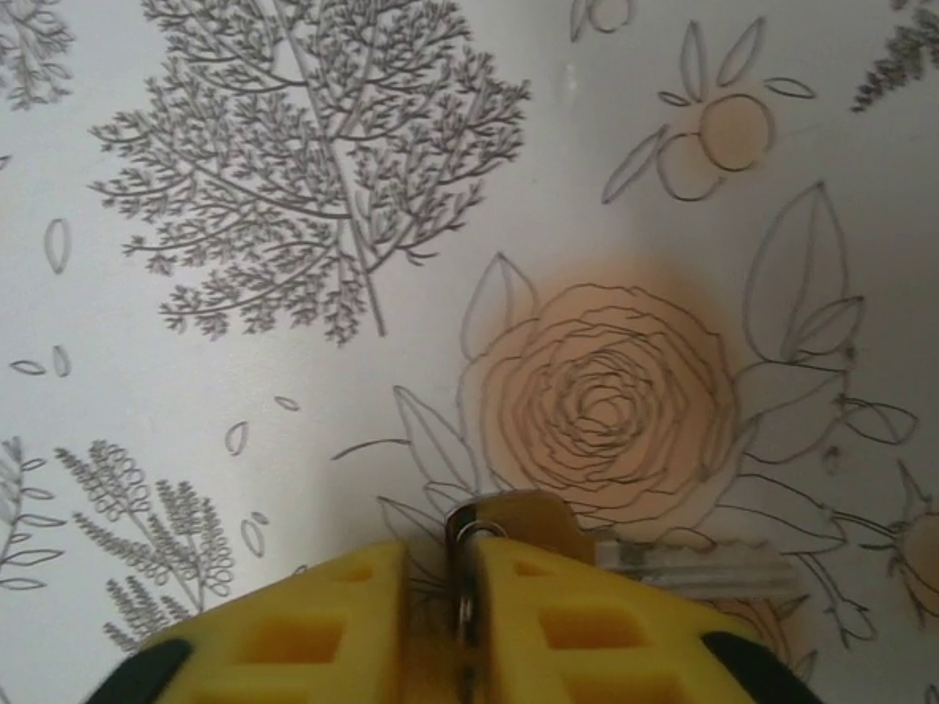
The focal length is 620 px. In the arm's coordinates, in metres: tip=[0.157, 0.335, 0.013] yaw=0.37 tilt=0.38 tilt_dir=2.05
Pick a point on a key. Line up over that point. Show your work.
Key: pixel (519, 522)
Where the gripper would land: (444, 563)
Offset right in the picture ≈ 0.011 m
Offset up in the picture ≈ 0.006 m
Picture right, in the arm's axes = (cos(yaw), sin(yaw)) = (cos(0.37), sin(0.37)) = (0.932, 0.362)
Picture up, in the arm's axes = (-sin(yaw), cos(yaw)) = (-0.362, 0.932)
Move = offset right * picture right + offset up * picture up = 0.011 * (0.932, 0.362) + 0.006 * (-0.362, 0.932) = (0.008, 0.010) m
Goal = tip + move = (0.157, 0.335) + (0.008, 0.010) = (0.165, 0.345) m
Length of the move = sqrt(0.008^2 + 0.010^2) = 0.013 m
Lined up before the move (within 0.02 m)? 0.013 < 0.02, so yes
